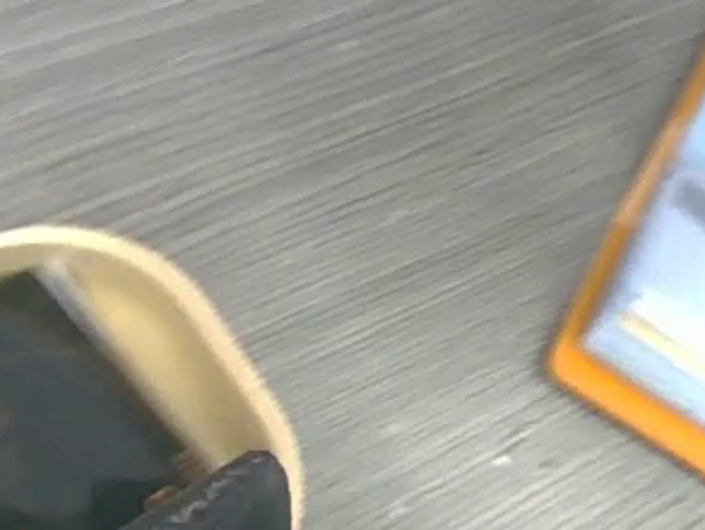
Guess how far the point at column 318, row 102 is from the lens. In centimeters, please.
31.3 cm

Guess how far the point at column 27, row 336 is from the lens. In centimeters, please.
25.2 cm

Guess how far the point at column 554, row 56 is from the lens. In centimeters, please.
33.5 cm

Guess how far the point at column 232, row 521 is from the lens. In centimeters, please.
12.1 cm

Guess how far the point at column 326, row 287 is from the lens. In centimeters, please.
30.0 cm

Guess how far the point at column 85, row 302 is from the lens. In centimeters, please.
26.2 cm

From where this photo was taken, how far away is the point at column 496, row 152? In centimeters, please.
32.2 cm

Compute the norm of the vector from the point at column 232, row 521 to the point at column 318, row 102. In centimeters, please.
20.7 cm

